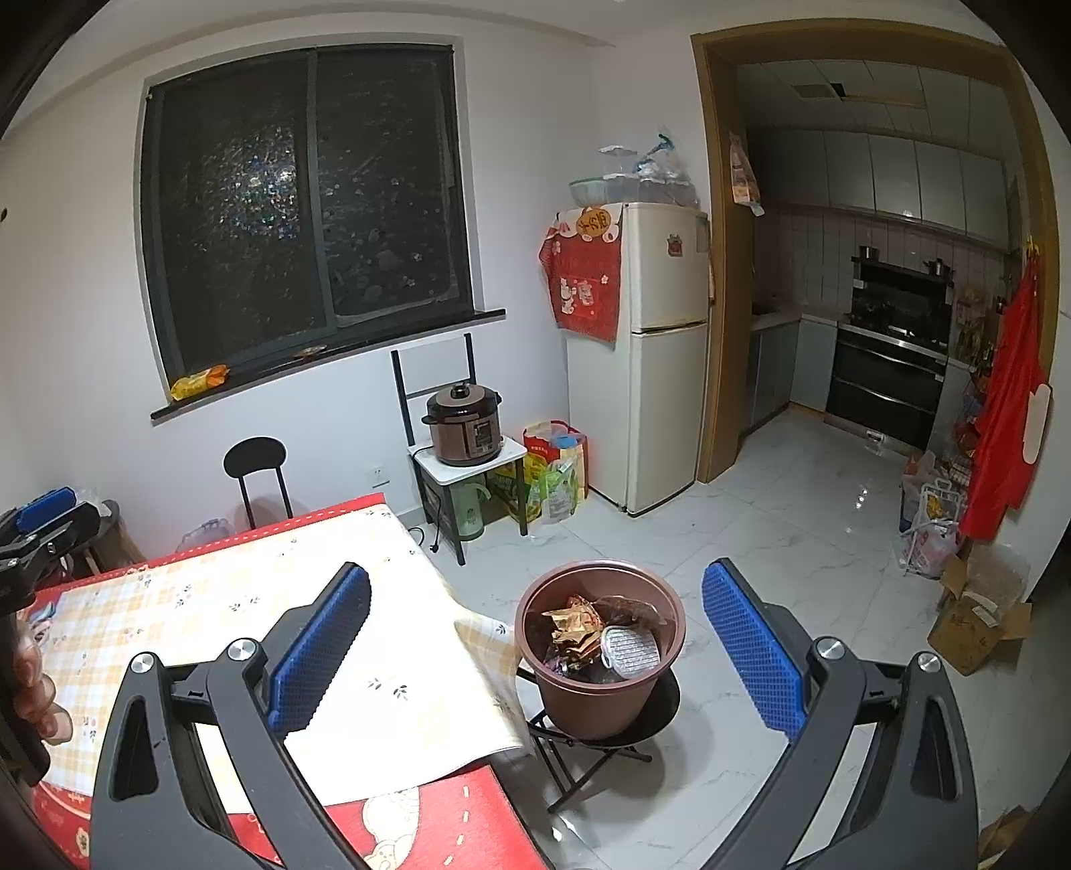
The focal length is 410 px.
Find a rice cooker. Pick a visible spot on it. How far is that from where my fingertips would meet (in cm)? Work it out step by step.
Where the fingertips would meet: at (536, 559), depth ~ 12.9 cm
Rice cooker: at (464, 424), depth ~ 147.4 cm
Forward = object depth - fingertip depth = 147.4 - 12.9 = 134.5 cm
Right of the fingertips ~ -24.7 cm
Down from the fingertips ~ -11.2 cm
Straight-line distance = sqrt(forward**2 + right**2 + down**2) = sqrt(134.5**2 + (-24.7)**2 + (-11.2)**2) = 137.2 cm
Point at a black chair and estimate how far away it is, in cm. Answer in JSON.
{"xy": [254, 462], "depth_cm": 115.0}
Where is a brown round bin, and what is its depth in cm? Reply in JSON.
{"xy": [598, 658], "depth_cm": 54.5}
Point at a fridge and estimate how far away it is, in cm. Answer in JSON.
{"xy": [661, 354], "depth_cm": 159.1}
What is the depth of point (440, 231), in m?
1.679
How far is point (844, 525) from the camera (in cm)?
163.1
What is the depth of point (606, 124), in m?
1.699
